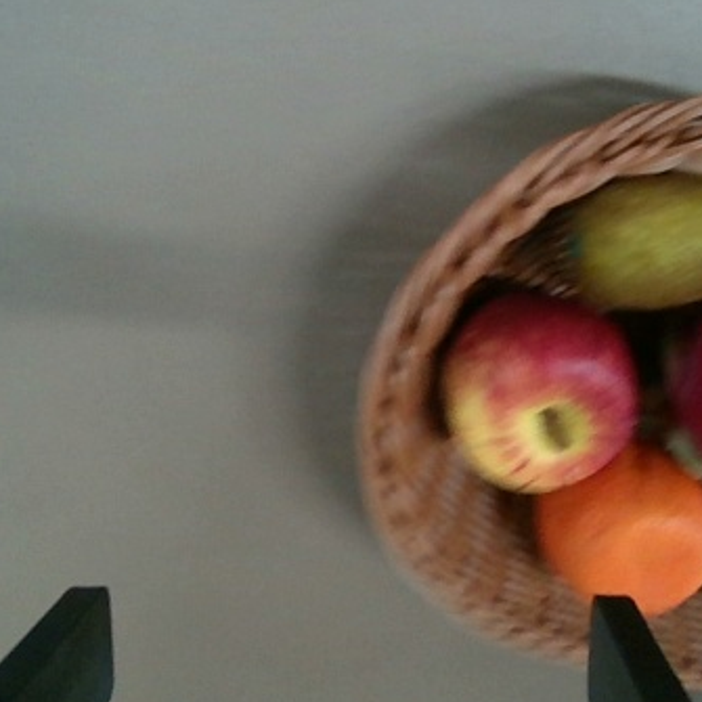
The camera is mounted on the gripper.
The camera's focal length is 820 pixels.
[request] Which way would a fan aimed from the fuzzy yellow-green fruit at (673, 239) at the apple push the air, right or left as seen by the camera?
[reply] left
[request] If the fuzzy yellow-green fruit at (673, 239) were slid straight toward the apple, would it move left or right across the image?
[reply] left
